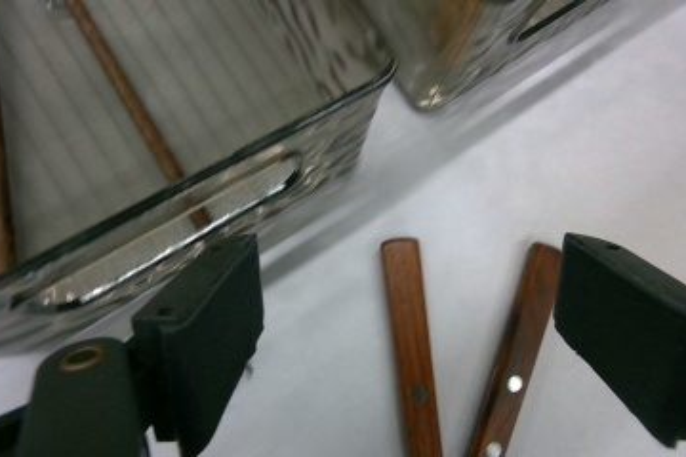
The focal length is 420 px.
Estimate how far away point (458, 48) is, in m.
0.14
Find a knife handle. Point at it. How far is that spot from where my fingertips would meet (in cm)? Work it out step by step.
Where the fingertips would meet: at (412, 256), depth: about 11.4 cm
Knife handle: at (536, 298), depth: about 17.6 cm
Forward = object depth - fingertip depth = 17.6 - 11.4 = 6.2 cm
Right of the fingertips: about 5.8 cm
Down from the fingertips: about 2.2 cm
Total distance = sqrt(forward^2 + right^2 + down^2) = sqrt(6.2^2 + 5.8^2 + 2.2^2) = 8.8 cm
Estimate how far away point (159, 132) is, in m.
0.17
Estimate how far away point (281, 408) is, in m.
0.16
